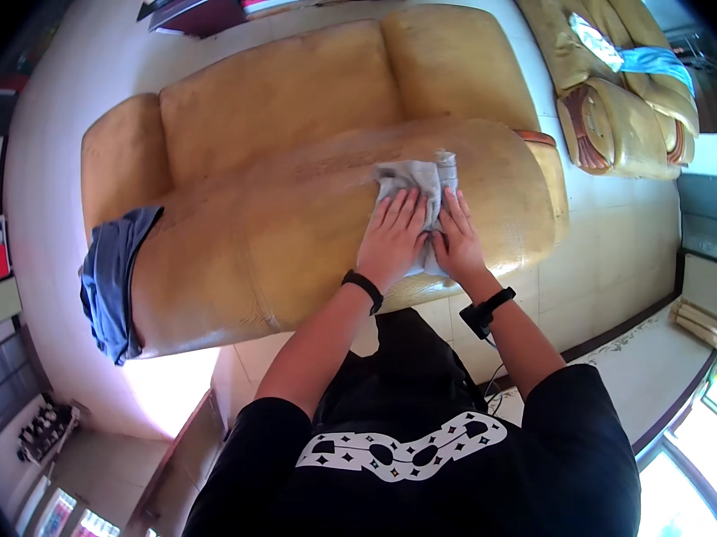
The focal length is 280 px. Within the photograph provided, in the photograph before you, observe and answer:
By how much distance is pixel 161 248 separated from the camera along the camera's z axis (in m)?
0.502

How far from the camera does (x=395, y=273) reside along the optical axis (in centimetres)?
45.2

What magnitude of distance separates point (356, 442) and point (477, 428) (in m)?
0.132

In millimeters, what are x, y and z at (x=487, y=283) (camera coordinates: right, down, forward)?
(228, 24, 456)

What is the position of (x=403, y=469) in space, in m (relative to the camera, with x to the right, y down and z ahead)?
(0.048, 0.214, 0.236)

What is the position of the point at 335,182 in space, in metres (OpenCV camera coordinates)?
(-0.043, -0.161, 0.498)

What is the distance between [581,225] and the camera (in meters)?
1.414

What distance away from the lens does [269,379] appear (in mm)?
317

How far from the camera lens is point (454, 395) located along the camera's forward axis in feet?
1.448

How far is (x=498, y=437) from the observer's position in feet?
0.717

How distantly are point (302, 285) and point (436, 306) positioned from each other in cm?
96.2

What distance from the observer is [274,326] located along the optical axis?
1.797 ft

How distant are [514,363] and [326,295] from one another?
0.355 metres

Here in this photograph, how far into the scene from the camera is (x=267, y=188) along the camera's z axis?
0.540 metres

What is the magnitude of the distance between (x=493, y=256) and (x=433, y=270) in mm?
150

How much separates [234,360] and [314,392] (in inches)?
55.36

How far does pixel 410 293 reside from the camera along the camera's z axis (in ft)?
1.752
